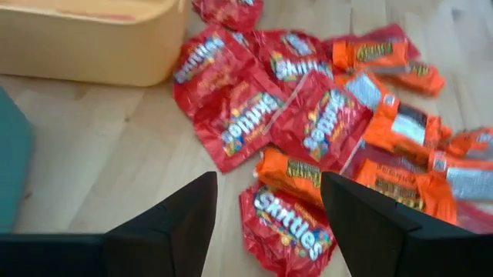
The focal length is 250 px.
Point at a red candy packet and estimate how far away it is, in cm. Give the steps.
Position in the image: (290, 241)
Opposite edges: (241, 215), (330, 257)
Size in the image = sqrt((330 - 241)^2 + (257 - 215)^2) = 98 px
Real size ≈ 6.7 cm
Distance = focal length * real size / size in the image = 250 * 6.7 / 98 = 17.1 cm
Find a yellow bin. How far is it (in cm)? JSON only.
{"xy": [106, 41], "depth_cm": 16.6}
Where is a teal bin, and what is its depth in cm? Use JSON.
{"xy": [16, 135], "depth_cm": 16.7}
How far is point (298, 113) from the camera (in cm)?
20.4
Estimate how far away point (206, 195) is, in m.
0.091
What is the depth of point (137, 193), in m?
0.182
